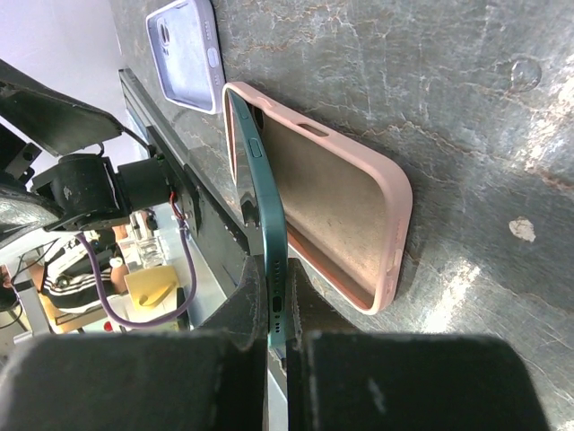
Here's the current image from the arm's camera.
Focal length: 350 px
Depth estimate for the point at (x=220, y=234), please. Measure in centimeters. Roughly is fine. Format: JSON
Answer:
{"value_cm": 37}
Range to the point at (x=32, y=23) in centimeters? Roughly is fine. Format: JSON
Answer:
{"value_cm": 55}
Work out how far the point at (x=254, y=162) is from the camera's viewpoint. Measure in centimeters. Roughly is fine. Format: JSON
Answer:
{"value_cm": 13}
